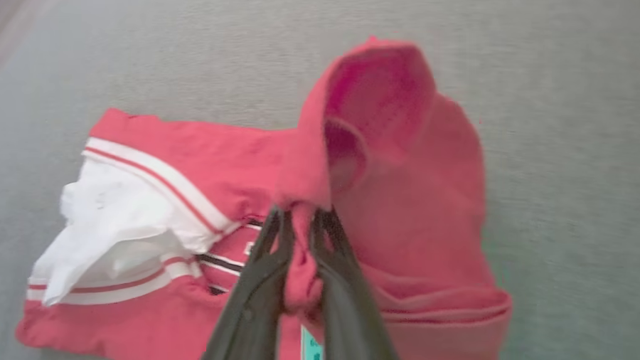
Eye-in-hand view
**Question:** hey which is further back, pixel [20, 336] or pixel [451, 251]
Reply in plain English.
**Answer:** For pixel [20, 336] versus pixel [451, 251], the deeper object is pixel [20, 336].

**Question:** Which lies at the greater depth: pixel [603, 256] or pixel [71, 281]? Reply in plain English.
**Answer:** Of pixel [603, 256] and pixel [71, 281], the more remote from the camera is pixel [71, 281].

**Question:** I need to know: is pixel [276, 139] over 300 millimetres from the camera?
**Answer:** Nope.

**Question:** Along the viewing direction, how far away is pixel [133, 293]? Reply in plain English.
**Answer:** From the look of it, pixel [133, 293] is 221 millimetres from the camera.

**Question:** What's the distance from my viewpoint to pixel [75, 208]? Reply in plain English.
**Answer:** From the look of it, pixel [75, 208] is 253 millimetres from the camera.

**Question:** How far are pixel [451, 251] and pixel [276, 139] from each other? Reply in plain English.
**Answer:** The segment joining pixel [451, 251] and pixel [276, 139] has a length of 139 millimetres.

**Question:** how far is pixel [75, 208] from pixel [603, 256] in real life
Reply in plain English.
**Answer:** The distance separating pixel [603, 256] and pixel [75, 208] is roughly 328 millimetres.

